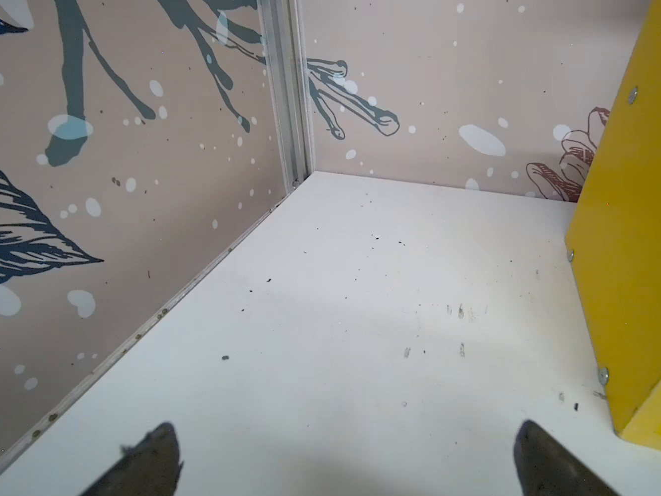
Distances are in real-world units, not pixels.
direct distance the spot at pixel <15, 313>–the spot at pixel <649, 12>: 19.5 in.
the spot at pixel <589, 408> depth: 7.9 in.
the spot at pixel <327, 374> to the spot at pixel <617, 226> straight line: 8.8 in.
